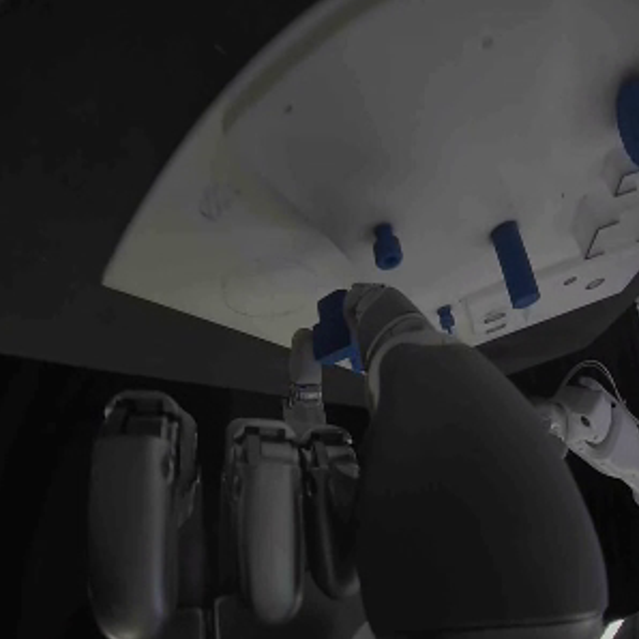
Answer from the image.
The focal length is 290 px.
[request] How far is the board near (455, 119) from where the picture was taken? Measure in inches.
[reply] About 3.5 inches.
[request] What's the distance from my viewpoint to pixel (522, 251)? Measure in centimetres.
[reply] About 12.9 centimetres.
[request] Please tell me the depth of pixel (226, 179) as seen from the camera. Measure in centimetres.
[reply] About 11.7 centimetres.
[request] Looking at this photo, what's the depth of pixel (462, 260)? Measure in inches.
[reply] About 6.5 inches.
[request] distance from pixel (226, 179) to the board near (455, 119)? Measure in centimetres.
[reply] About 9.0 centimetres.
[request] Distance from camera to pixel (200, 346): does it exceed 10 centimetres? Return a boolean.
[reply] True
